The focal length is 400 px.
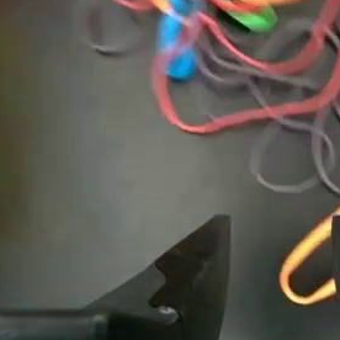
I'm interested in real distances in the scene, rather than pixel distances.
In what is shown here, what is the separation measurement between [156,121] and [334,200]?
94 mm

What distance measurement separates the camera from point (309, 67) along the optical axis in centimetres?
18.6

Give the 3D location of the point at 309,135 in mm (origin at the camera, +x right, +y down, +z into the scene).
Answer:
(66, -17, 181)

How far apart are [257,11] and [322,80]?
1.88 inches

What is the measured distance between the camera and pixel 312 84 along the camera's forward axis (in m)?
0.182

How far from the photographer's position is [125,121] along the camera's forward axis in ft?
0.681

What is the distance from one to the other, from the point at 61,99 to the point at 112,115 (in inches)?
1.18

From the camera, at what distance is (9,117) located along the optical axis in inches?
8.86

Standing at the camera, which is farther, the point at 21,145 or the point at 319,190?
the point at 21,145

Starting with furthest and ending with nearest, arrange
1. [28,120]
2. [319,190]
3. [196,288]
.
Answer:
1. [28,120]
2. [319,190]
3. [196,288]

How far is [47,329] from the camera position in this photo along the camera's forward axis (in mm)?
37

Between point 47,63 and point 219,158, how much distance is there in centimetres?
10.7

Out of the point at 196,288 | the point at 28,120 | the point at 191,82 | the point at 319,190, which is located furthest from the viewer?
the point at 28,120

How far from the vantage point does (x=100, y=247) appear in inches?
7.82

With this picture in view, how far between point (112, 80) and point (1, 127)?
6.2cm

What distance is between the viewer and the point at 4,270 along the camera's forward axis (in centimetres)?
20.9

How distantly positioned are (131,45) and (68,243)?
0.105 meters

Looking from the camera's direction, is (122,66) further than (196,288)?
Yes

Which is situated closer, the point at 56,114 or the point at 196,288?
the point at 196,288

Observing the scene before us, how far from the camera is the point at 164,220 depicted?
0.632 ft

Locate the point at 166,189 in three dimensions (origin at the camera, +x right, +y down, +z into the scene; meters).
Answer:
(-0.001, 0.009, 0.195)

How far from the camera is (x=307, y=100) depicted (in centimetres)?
18.3

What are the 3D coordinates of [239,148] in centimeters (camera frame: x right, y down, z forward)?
(3.4, -1.0, 18.9)
